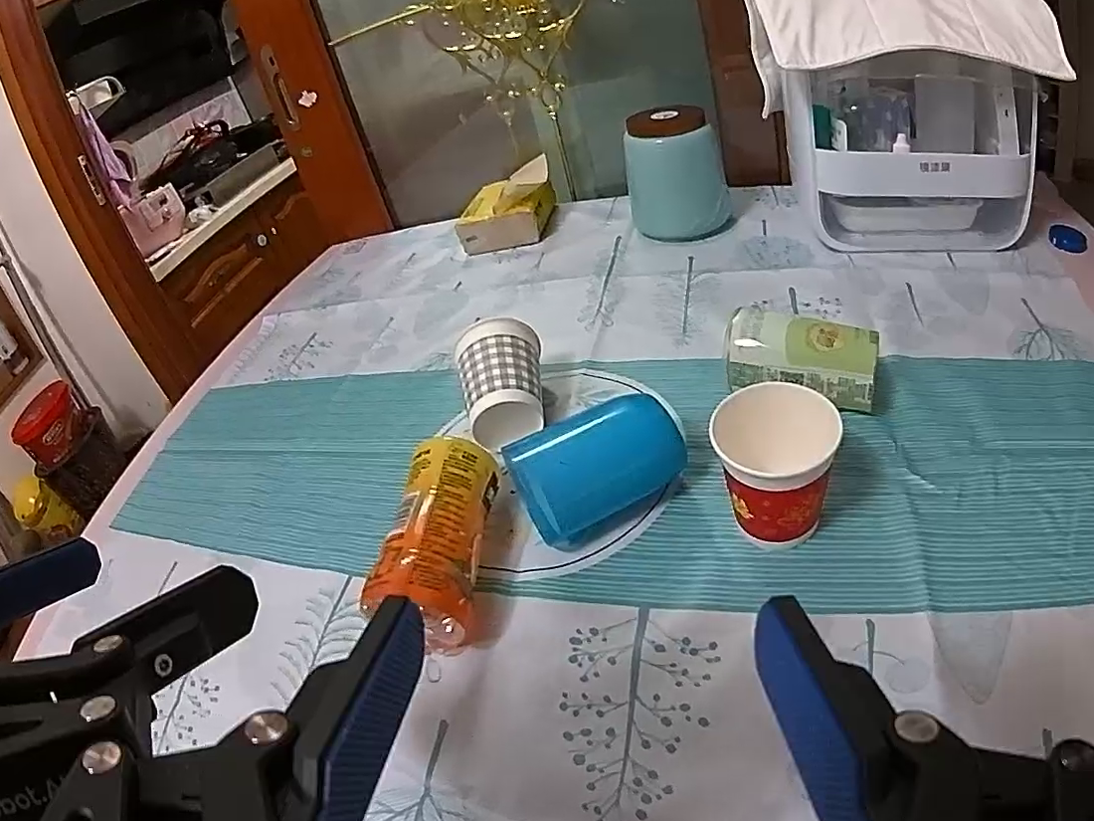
If the photo is cropped starting at the lower edge, would the grey checked paper cup located at 500,349 be removed before the orange bottle located at 429,556? -> no
Would it be false to say the blue plastic cup located at 617,453 is to the left of the orange bottle located at 429,556 from the camera's view? -> yes
Which side of the image, right or left, is nearer to the red paper cup located at 772,435? -> right
If y counts upward from the bottom of the image, does max(y of the orange bottle located at 429,556, y of the grey checked paper cup located at 500,349) equal the y of the orange bottle located at 429,556? -> no
If this photo were rotated 90 degrees counterclockwise, would the orange bottle located at 429,556 be above or below the blue plastic cup located at 617,453? -> below
If this image were mirrored left-to-right, would the red paper cup located at 772,435 then be to the left or right of the grey checked paper cup located at 500,349? -> left
